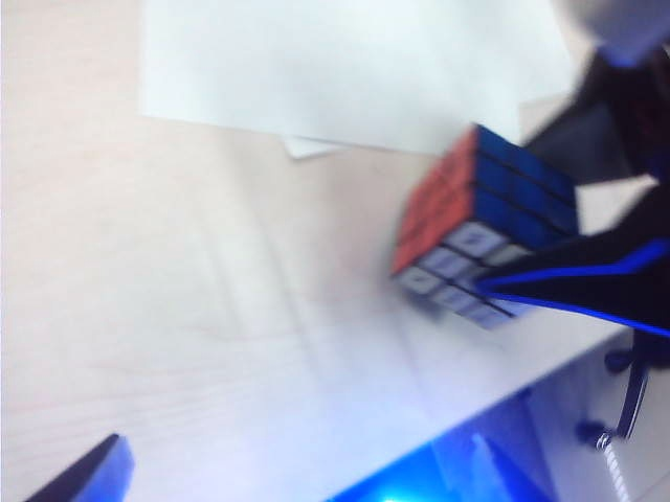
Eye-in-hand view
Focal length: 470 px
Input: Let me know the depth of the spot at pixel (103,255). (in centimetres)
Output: That's 19.6 centimetres.
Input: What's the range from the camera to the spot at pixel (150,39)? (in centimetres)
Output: About 21.5 centimetres from the camera.
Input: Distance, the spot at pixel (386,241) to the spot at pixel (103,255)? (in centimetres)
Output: They're about 13.1 centimetres apart.
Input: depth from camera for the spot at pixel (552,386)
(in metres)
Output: Estimated at 1.147 metres.
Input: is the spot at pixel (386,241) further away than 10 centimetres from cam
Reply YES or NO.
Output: YES.
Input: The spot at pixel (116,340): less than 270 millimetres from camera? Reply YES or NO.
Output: YES.
